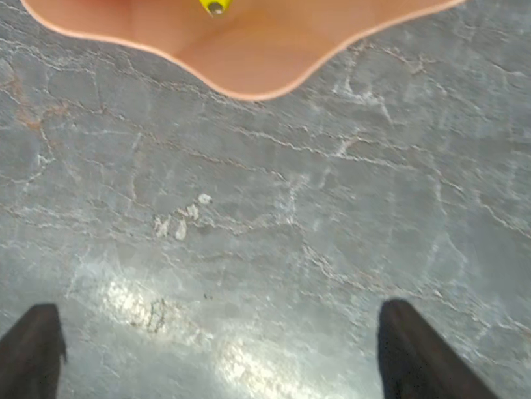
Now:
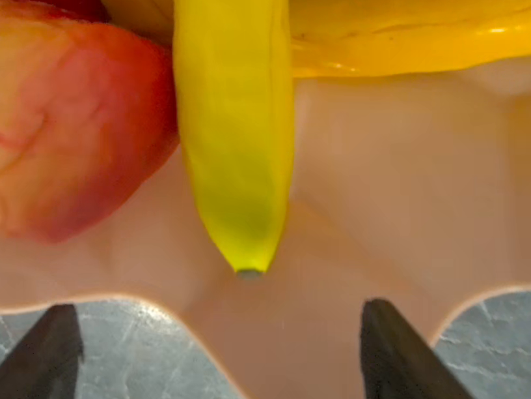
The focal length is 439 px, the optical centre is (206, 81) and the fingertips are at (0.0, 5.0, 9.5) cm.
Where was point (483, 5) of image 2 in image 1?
out of view
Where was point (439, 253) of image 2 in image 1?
[337, 22]
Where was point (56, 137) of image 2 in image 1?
out of view
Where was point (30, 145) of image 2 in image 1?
out of view
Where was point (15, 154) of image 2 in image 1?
out of view
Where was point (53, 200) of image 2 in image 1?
out of view
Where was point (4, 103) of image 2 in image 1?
out of view
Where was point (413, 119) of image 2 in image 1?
out of view
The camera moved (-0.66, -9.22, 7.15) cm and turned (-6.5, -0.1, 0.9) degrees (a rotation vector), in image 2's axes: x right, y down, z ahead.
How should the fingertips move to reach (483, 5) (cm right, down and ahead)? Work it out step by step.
Same point in image 1: out of view, so can't triangulate
Depth by eye: about 10.6 cm
Right of the camera = (x - centre x) * depth / focal length = (483 - 206) * 10.6 / 439 = 6.7 cm
Down from the camera = (y - centre y) * depth / focal length = (5 - 81) * 10.6 / 439 = -1.8 cm
Offset = (right, down, depth) - fingertips = (6.7, -1.8, 10.6) - (0.0, 5.0, 9.5) = (6.7, -6.8, 1.1) cm
Would closing now pinch that exact spot? no
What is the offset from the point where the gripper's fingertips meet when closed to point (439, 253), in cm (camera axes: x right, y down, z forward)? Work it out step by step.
Same point in image 1: (337, 22)
Lens distortion: small
With the camera's turn undone = (337, 22) rotated by (6.5, 0.1, -0.9) degrees = (339, -32)
Shift in y = -32 - 253 = -285 px
Pixels from centre = -32 - 81 = -113 px
Depth = (focal length * move down - pixels from centre * move ahead) / shift = (439 * (-9.22) - (-113) * 7.15) / (-285) = (-4047.58 - (-807.95)) / (-285) = -3239.63 / (-285) = 11.4 cm
Right of the camera: about 6.0 cm
Down from the camera: about 4.2 cm
Offset = (right, down, depth) - fingertips = (6.0, 4.2, 11.4) - (0.0, 5.0, 9.5) = (6.0, -0.8, 1.9) cm
Would closing now pinch that exact spot? no
